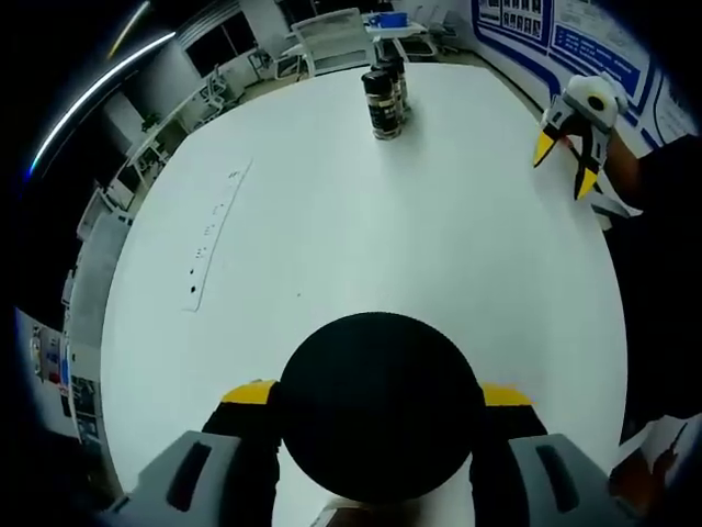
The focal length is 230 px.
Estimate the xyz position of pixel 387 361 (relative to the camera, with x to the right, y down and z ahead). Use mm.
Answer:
(7, 32, 90)

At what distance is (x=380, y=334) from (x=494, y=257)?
17.6 cm

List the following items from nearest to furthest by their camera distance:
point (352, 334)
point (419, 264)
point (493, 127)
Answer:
point (352, 334), point (419, 264), point (493, 127)

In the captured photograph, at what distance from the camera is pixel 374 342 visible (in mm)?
92

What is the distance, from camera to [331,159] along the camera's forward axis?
30.3 centimetres

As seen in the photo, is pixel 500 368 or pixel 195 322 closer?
pixel 500 368

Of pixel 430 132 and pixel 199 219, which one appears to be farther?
pixel 199 219

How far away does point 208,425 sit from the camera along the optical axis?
62 mm

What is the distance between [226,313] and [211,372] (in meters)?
0.079

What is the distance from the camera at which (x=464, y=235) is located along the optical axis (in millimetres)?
226

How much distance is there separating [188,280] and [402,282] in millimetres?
319

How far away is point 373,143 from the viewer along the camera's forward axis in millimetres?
303

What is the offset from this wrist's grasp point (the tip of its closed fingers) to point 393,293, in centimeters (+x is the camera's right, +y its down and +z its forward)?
(2.5, -4.0, 9.3)

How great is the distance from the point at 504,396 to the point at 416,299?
13.5 centimetres

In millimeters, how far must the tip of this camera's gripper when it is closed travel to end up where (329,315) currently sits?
105

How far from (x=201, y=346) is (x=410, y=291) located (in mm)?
269

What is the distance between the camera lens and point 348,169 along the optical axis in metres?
0.289

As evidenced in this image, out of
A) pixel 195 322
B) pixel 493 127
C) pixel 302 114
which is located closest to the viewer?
pixel 195 322

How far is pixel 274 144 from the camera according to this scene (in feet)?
1.174

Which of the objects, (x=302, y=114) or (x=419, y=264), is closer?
(x=419, y=264)

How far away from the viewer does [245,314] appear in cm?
23.8

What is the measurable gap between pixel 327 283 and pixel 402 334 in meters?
0.151

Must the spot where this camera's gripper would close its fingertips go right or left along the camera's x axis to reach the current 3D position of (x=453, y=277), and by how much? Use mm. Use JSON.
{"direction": "right", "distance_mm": 83}

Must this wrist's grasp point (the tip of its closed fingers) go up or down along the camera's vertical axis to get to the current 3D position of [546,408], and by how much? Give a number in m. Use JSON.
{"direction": "down", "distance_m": 0.071}

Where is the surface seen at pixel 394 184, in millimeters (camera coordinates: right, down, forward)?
(30, -118, 265)

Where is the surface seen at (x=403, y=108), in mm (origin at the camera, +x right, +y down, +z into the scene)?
(56, -292, 307)

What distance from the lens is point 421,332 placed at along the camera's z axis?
9.6 centimetres
